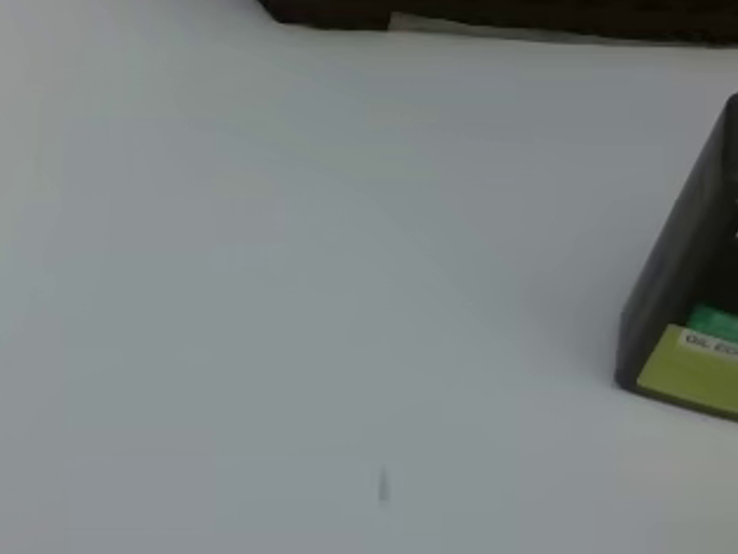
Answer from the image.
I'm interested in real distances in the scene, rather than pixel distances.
Between the spot at (219, 144) and the spot at (160, 522), the distance is 163 mm.
Seen from the camera, the spot at (12, 186) lies at a depth of 499 mm.
The range from the camera to the spot at (649, 153) is 553 mm.
The spot at (200, 454) and the spot at (219, 144) differ in depth, and the closer of them is the spot at (200, 454).
The spot at (598, 289) is at a depth of 507 mm.
